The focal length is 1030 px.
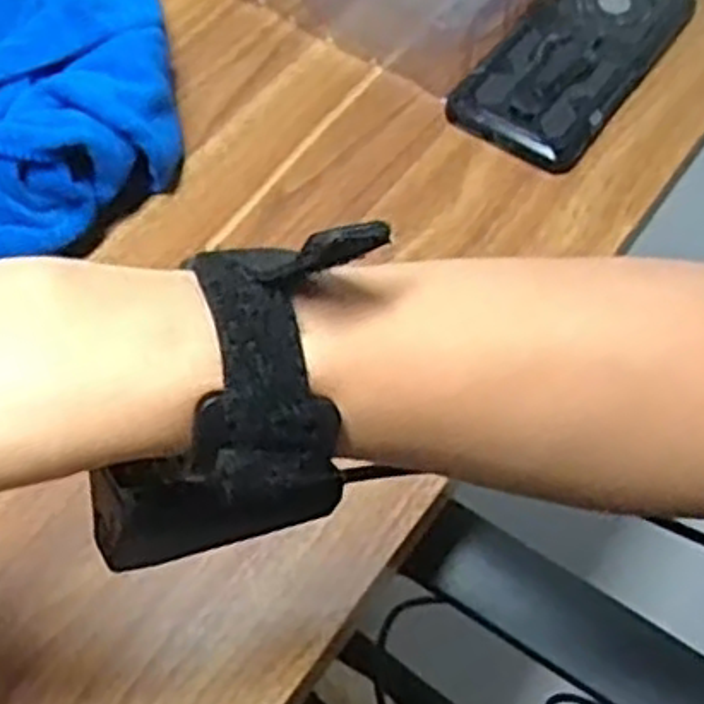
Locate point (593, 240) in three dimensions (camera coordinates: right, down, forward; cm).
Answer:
(12.7, -5.8, 55.1)

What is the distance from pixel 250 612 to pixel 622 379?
0.228 m

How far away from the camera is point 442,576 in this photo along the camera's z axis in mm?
533

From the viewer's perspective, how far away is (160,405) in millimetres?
235

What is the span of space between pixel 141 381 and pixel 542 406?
0.338 feet

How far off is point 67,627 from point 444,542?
199 mm

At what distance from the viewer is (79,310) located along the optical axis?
24.2 cm

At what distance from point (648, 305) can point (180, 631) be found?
253 millimetres

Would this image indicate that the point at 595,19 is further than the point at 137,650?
Yes

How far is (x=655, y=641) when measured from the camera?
52.2 centimetres

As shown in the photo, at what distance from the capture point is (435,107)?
1.965ft

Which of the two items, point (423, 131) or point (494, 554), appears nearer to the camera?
point (494, 554)

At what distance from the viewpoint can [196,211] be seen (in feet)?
1.821

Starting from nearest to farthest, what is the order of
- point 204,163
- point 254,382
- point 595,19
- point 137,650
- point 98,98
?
1. point 254,382
2. point 137,650
3. point 98,98
4. point 204,163
5. point 595,19

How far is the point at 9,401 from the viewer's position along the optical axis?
0.227 m

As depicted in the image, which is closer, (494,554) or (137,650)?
(137,650)

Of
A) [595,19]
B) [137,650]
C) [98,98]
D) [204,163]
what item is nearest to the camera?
[137,650]

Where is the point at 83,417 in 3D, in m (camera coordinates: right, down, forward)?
(-0.061, 0.015, 0.230)

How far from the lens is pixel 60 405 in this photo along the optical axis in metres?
0.229

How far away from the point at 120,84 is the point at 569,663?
371mm

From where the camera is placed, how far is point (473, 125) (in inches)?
23.26

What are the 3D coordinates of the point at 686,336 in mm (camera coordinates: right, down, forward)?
(88, -4, 274)

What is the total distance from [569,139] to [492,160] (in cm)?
4.4
